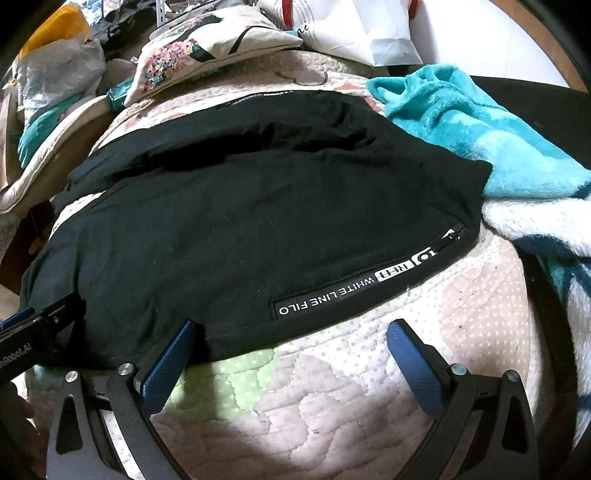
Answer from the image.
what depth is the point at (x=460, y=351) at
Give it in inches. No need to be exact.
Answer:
3
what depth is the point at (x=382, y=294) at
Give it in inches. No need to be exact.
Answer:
5
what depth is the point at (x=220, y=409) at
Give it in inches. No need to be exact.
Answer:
3
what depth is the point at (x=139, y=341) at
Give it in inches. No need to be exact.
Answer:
4
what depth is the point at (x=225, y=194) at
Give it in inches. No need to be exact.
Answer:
7
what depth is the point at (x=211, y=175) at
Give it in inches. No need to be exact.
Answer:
7
